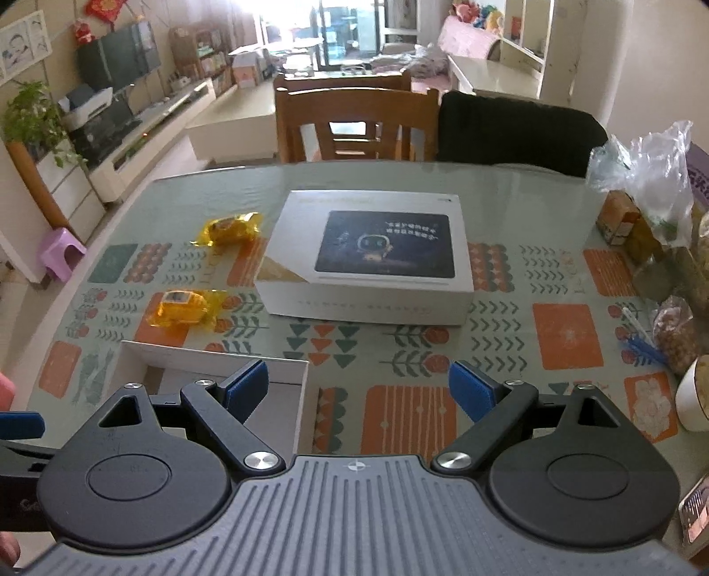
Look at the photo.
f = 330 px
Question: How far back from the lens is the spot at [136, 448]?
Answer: Roughly 2.0 in

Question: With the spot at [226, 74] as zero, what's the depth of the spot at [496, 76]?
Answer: Roughly -82.5 in

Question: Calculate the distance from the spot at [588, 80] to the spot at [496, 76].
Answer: Roughly 19.8 in

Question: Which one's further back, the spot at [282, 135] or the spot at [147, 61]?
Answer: The spot at [147, 61]

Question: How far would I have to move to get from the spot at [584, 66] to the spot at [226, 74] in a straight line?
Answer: Roughly 158.4 in

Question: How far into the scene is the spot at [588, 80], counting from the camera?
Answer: Roughly 32.0 in

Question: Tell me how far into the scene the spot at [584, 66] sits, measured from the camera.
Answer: Roughly 31.8 in

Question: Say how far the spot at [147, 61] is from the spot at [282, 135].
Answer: Roughly 120.4 in

